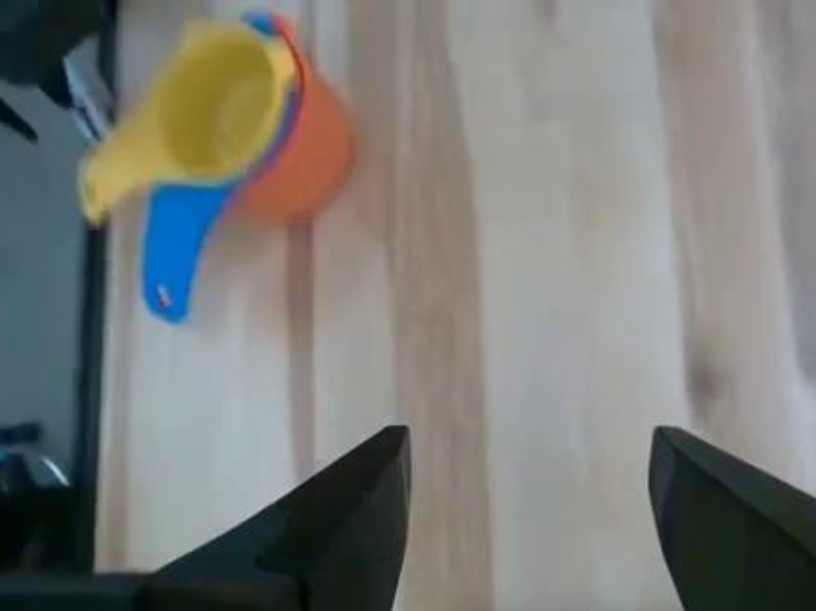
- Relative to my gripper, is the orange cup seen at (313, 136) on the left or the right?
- Left.
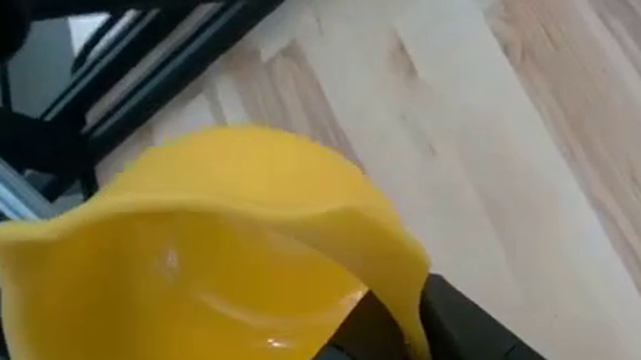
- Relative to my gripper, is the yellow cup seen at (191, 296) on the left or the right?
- Left.
